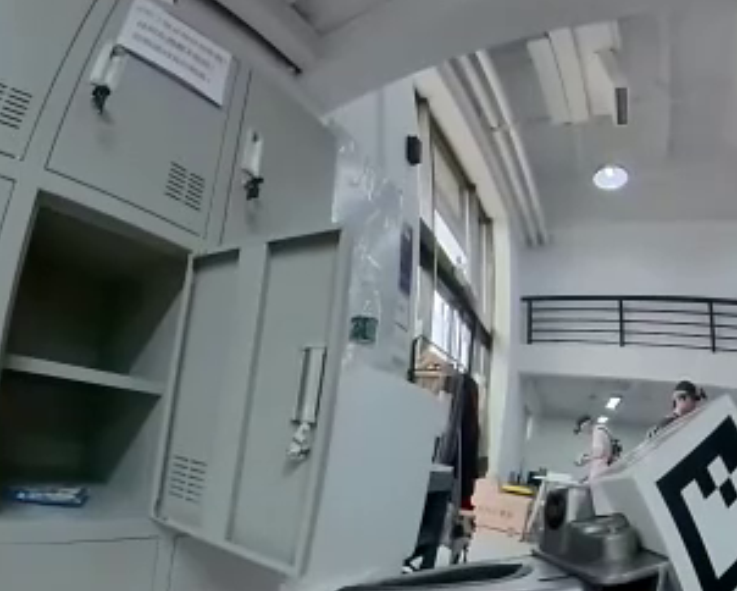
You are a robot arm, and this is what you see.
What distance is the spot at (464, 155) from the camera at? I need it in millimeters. 5625 millimeters from the camera.
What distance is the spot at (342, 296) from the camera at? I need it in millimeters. About 438 millimeters.
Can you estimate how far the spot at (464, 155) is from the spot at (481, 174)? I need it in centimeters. roughly 48.1 centimeters
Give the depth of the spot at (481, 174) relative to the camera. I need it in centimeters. The camera is 595.2 centimeters from the spot at (481, 174).
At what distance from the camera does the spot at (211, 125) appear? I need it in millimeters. Approximately 622 millimeters.
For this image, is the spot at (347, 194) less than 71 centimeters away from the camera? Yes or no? No
